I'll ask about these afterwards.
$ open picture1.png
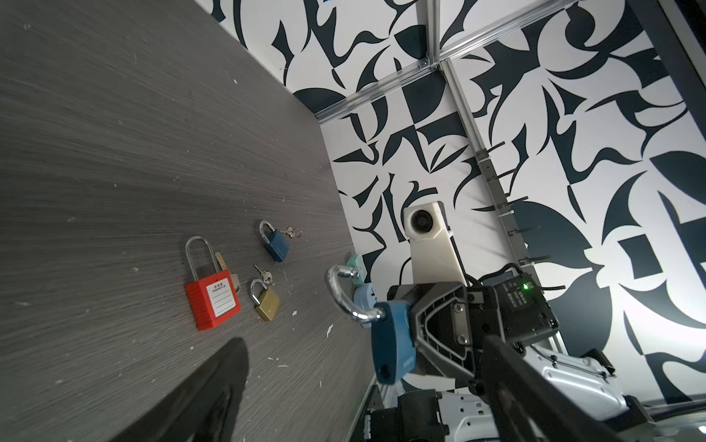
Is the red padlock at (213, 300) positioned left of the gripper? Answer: Yep.
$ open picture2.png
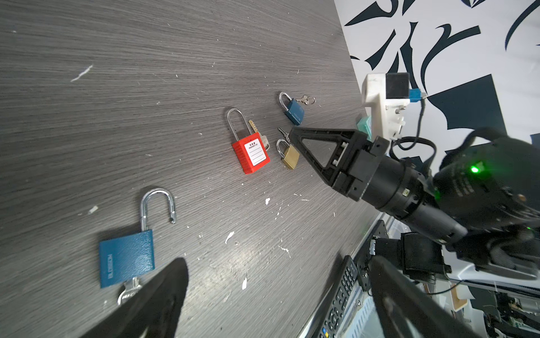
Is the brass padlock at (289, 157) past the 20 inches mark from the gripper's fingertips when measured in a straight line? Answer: Nope.
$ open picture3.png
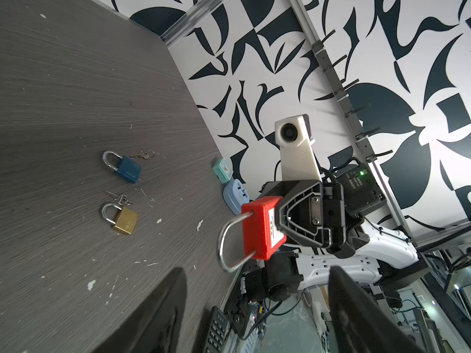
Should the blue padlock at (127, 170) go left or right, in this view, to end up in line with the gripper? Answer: Right.
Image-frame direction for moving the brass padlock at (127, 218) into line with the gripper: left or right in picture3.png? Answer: Right.
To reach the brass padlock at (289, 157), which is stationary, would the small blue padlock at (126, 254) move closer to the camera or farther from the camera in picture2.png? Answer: Farther.
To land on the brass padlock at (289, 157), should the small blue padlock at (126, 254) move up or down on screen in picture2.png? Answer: Up.
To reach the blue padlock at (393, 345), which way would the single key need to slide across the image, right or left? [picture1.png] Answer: Right.
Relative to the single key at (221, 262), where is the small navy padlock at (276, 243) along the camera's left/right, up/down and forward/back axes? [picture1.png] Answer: 1.3 inches to the right, 0.4 inches up and 3.6 inches forward.
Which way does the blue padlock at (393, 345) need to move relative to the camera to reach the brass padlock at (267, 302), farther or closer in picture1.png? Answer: Farther.
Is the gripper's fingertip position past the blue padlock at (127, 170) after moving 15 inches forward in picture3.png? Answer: Yep.
